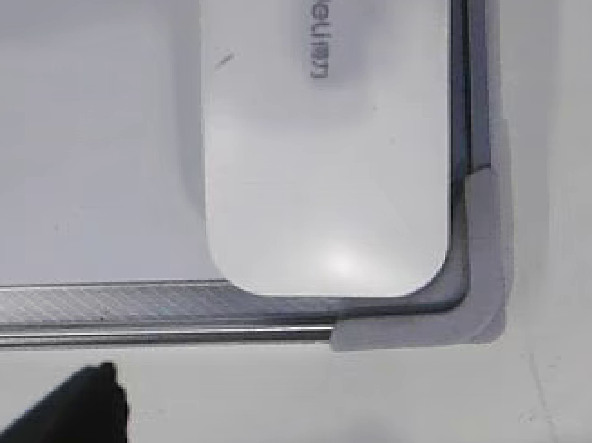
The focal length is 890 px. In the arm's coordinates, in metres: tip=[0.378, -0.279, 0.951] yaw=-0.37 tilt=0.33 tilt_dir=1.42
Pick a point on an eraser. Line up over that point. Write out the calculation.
Eraser: at (323, 47)
Spot straight below the gripper: (390, 288)
Offset right in the picture ≈ -0.016 m
Offset up in the picture ≈ 0.059 m
Picture right, in the arm's axes = (cos(yaw), sin(yaw)) = (cos(-0.37), sin(-0.37)) = (0.932, -0.362)
Picture up, in the arm's axes = (-sin(yaw), cos(yaw)) = (0.362, 0.932)
Move = offset right · picture right + offset up · picture up = -0.016 · (0.932, -0.362) + 0.059 · (0.362, 0.932) = (0.006, 0.061) m
Target = tip + move = (0.378, -0.279) + (0.006, 0.061) = (0.384, -0.218) m
Distance to move = √(0.006² + 0.061²) = 0.061 m
Lined up to begin with (within 0.02 m)? 0.061 ≥ 0.02, so no
